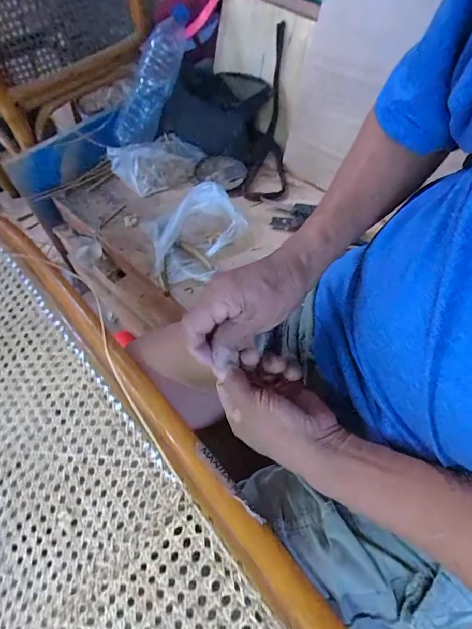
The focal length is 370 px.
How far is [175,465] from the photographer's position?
348mm

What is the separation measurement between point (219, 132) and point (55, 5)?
0.45 meters

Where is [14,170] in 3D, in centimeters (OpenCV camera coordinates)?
(-40.5, -26.3, 67.7)

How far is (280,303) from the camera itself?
29.6 cm

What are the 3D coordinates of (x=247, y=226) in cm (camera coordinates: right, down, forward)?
(1.9, -15.2, 64.0)

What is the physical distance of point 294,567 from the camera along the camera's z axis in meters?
0.30

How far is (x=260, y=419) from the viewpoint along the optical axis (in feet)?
1.01

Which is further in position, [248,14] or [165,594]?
[248,14]

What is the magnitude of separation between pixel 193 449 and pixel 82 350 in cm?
17.9

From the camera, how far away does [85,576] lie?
333 mm

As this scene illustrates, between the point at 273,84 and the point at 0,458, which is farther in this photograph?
the point at 273,84

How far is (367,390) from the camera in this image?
1.056 ft

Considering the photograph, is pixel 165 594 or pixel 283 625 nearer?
pixel 283 625

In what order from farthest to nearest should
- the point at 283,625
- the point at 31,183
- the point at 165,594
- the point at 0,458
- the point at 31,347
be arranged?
the point at 31,183 > the point at 31,347 > the point at 0,458 > the point at 165,594 > the point at 283,625

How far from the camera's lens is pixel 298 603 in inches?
11.10

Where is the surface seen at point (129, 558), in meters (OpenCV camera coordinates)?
(-0.095, 0.217, 0.329)

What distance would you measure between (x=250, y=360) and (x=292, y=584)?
180mm

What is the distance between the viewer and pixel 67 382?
41.7 cm

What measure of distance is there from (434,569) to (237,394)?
200mm

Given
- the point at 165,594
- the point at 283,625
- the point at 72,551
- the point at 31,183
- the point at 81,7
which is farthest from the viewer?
the point at 81,7

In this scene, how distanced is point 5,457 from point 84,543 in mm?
137

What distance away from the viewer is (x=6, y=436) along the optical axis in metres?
0.41

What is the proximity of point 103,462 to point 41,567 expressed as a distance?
0.350 feet
